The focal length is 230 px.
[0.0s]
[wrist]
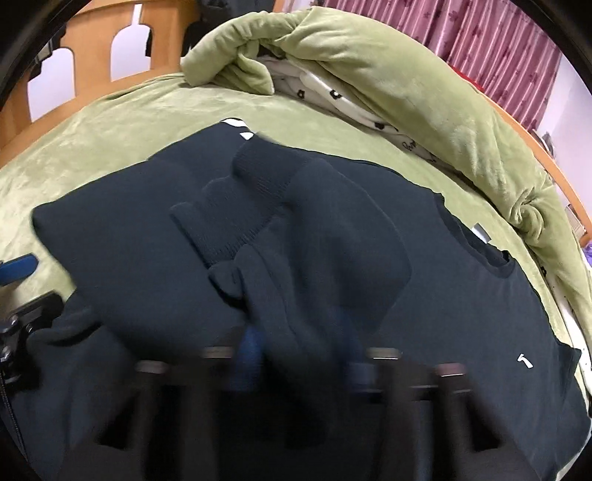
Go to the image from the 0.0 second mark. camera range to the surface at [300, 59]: 36.9 cm
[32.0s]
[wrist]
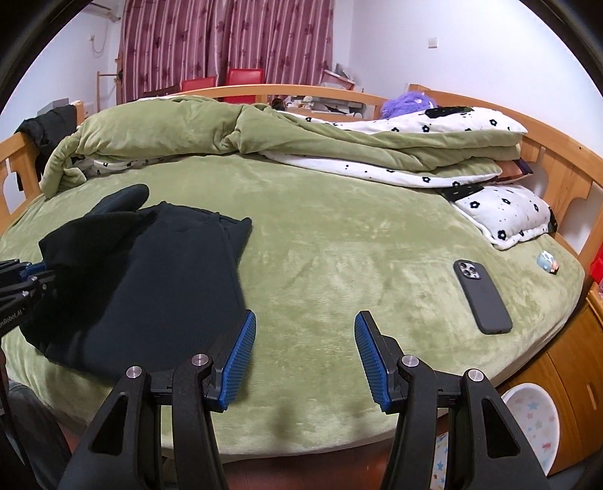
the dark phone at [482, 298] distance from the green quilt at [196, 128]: 87.3 cm
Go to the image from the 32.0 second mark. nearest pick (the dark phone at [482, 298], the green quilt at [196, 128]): The dark phone
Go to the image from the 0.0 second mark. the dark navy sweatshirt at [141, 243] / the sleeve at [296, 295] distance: 10.0 cm
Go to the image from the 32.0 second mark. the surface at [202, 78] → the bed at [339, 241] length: 237.3 cm
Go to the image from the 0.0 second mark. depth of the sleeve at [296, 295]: 11.5 cm
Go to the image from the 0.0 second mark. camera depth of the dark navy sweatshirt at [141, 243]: 11.6 cm
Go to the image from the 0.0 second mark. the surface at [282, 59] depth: 41.3 cm
